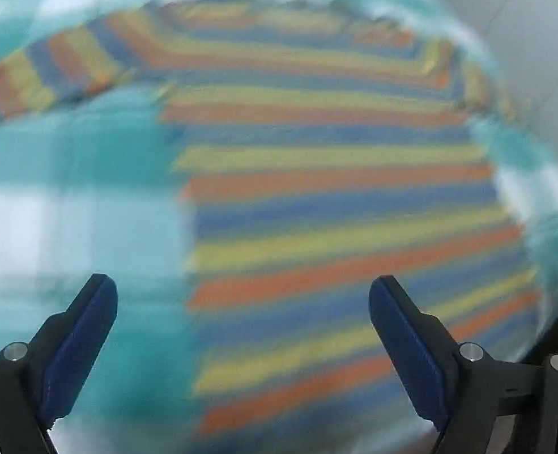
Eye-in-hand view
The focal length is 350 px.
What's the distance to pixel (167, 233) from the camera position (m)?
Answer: 0.237
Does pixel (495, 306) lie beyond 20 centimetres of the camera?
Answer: yes
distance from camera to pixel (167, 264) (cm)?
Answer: 22.7
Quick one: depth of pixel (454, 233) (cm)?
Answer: 31.0
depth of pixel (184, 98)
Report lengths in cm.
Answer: 29.2
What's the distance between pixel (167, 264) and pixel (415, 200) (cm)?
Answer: 22.6
